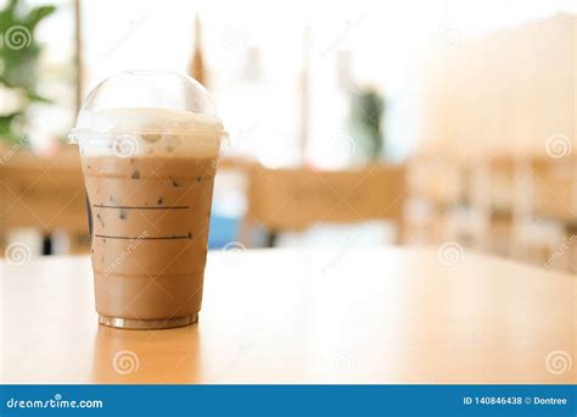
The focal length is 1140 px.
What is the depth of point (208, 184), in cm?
74.5
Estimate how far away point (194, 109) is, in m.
0.749
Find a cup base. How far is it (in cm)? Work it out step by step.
Position in the image: (147, 322)
Endpoints: (99, 322), (197, 320)
Span in the image = √((197 − 99)² + (322 − 320)²) = 98 px
True span ≈ 6.3 cm
Distance from the camera = focal length × true span ÷ span in the image = 1140 × 6.3 ÷ 98 = 73.3 cm
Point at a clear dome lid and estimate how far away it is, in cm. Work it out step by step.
Position in the image: (146, 106)
Endpoints: (79, 111), (213, 104)
Span in the image = √((213 − 79)² + (111 − 104)²) = 134 px
True span ≈ 8.7 cm
Distance from the camera = focal length × true span ÷ span in the image = 1140 × 8.7 ÷ 134 = 74.0 cm
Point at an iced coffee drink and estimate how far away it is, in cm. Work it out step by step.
Position in the image: (150, 210)
Endpoints: (147, 327), (150, 107)
Span in the image = √((150 − 147)² + (327 − 107)²) = 220 px
True span ≈ 13.9 cm
Distance from the camera = focal length × true span ÷ span in the image = 1140 × 13.9 ÷ 220 = 72.0 cm
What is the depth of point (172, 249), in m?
0.729
